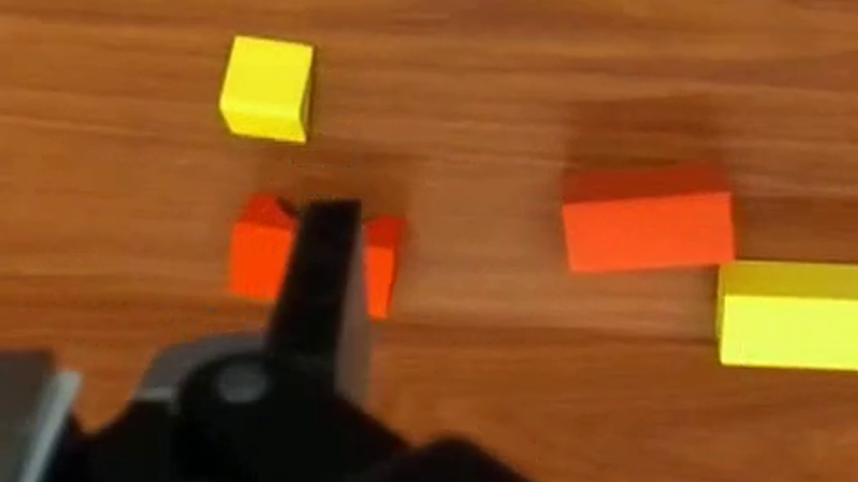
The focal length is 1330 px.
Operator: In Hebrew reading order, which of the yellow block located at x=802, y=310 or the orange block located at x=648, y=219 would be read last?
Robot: The orange block
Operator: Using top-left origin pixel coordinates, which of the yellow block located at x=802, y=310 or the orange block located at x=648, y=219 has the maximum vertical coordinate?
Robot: The yellow block
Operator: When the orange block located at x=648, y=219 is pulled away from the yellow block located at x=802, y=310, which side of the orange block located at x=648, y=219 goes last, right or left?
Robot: Right
